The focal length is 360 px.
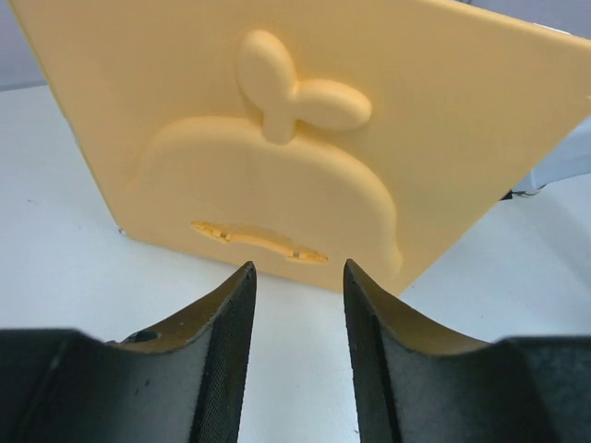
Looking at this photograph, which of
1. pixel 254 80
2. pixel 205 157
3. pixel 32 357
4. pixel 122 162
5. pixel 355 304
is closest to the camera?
pixel 32 357

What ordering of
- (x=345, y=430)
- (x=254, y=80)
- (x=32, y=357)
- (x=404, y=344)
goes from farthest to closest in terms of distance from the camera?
(x=345, y=430) > (x=254, y=80) > (x=404, y=344) > (x=32, y=357)

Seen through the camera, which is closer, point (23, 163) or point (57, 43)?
point (57, 43)

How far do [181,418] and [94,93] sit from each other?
0.263 m

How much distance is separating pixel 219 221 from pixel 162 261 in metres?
0.153

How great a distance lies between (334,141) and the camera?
0.249 metres

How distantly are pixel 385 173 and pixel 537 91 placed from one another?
0.103 metres

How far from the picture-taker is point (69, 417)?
1.40 inches

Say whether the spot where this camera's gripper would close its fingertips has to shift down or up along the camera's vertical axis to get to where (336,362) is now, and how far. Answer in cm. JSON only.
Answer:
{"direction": "down", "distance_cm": 14.3}

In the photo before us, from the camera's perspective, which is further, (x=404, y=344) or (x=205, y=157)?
(x=205, y=157)

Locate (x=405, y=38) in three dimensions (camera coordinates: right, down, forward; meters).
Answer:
(0.054, -0.094, 0.183)

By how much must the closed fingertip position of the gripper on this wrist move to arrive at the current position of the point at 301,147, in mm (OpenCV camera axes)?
(2, -72, 106)

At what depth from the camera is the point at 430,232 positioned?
0.306 m

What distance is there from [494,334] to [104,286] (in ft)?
1.610

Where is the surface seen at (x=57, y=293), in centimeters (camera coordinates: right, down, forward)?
(-27.8, 8.1, 40.9)

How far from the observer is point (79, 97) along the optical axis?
261 millimetres

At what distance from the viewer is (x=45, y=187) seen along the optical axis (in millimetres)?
477

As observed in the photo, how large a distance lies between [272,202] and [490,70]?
7.10 inches

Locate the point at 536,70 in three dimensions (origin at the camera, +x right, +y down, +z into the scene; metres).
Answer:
(0.119, -0.077, 0.181)

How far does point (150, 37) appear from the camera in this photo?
21.1cm

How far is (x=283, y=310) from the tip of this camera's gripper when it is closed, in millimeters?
306

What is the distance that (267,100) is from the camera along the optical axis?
0.745 ft

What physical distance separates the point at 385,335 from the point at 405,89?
0.169 m

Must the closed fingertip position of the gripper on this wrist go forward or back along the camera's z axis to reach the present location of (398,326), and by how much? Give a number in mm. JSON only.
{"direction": "back", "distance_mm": 68}

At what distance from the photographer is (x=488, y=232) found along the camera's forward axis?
1.829 ft

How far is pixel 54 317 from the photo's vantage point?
1.300 ft

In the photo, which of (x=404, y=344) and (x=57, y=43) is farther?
(x=57, y=43)
